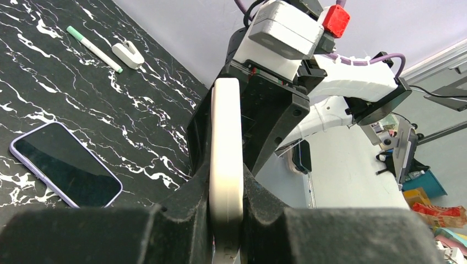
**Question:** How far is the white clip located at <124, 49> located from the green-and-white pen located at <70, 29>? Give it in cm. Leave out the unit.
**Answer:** 10.2

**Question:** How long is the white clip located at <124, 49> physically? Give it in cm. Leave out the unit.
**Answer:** 6.5

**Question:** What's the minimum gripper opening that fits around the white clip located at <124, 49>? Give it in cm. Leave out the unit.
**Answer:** 4.3

